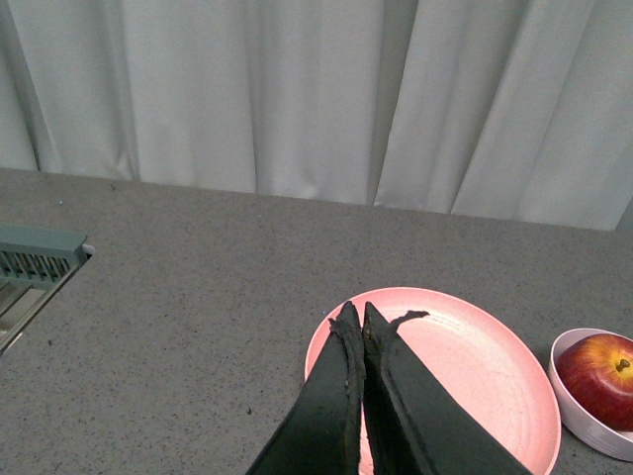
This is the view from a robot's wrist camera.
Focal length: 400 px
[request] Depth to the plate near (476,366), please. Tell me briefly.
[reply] The plate near (476,366) sits about 15.7 inches away.
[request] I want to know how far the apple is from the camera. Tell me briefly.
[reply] The depth is 13.2 inches.
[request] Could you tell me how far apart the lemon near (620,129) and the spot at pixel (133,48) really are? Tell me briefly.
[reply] The camera can't see the lemon from here.
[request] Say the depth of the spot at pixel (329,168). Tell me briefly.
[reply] Looks like 25.2 inches.
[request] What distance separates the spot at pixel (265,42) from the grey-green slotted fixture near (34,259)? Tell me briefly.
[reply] Looks like 17.8 inches.
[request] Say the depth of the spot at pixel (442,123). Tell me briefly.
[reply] Depth: 22.5 inches.
